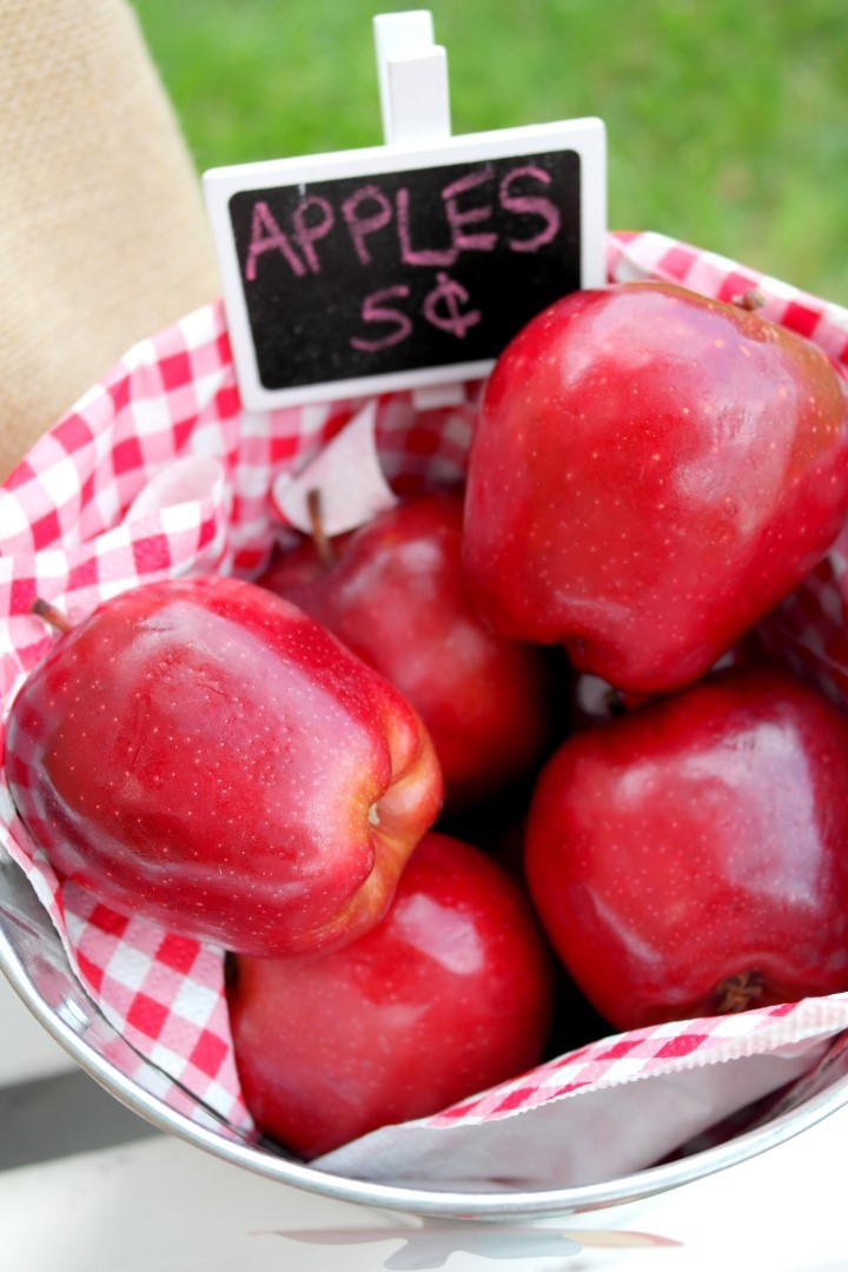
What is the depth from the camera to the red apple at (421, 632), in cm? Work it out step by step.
Opposite edges: (302, 542), (507, 783)
True size across the view ~ 7.1 cm
Size in the image = sqrt((507 - 302)**2 + (783 - 542)**2) = 316 px
Focal length ~ 1870 px
Depth = focal length * true size / size in the image = 1870 * 7.1 / 316 = 42.0 cm
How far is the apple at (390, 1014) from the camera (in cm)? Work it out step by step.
Opposite edges: (235, 1063), (537, 925)
True size across the view ~ 7.2 cm
Size in the image = sqrt((537 - 235)**2 + (1063 - 925)**2) = 332 px
Depth = focal length * true size / size in the image = 1870 * 7.2 / 332 = 40.6 cm
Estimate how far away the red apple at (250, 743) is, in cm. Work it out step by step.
Opposite edges: (26, 678), (402, 875)
True size across the view ~ 8.4 cm
Size in the image = sqrt((402 - 26)**2 + (875 - 678)**2) = 424 px
Depth = focal length * true size / size in the image = 1870 * 8.4 / 424 = 37.0 cm
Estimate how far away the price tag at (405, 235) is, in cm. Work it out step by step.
Opposite edges: (204, 195), (605, 195)
True size across the view ~ 9.1 cm
Size in the image = 605 - 204 = 401 px
Depth = focal length * true size / size in the image = 1870 * 9.1 / 401 = 42.4 cm
